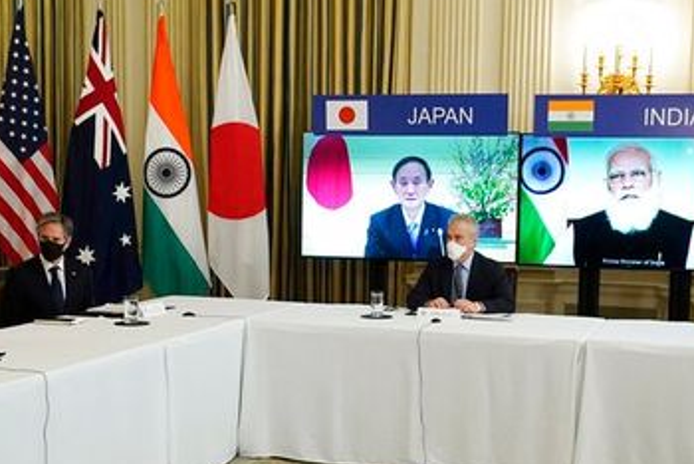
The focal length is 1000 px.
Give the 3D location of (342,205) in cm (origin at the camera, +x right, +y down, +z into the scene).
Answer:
(-3, -17, 667)

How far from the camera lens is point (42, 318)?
509 centimetres

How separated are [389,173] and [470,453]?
258 cm

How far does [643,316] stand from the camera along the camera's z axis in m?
6.55

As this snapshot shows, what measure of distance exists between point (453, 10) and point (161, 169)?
90.6 inches

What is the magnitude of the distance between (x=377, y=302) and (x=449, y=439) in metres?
0.80

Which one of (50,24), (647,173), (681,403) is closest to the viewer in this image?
(681,403)

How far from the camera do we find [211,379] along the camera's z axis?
4444mm

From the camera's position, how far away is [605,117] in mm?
6128

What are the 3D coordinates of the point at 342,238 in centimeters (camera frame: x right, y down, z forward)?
(-3, 5, 667)

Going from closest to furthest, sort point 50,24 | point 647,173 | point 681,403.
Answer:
point 681,403, point 647,173, point 50,24

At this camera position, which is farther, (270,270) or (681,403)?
(270,270)

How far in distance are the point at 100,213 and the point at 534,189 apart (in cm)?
282

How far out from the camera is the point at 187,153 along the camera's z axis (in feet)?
23.0

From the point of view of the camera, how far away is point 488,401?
4.33m

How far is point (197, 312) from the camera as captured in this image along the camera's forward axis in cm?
495

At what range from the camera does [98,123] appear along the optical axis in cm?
671

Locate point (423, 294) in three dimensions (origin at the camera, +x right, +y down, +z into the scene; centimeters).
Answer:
(41, 34, 532)

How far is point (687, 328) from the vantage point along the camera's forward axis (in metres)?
4.46

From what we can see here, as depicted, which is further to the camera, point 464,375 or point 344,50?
point 344,50

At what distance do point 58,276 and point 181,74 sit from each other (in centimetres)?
290

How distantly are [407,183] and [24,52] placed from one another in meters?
2.52

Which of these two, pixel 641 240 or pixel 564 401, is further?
pixel 641 240
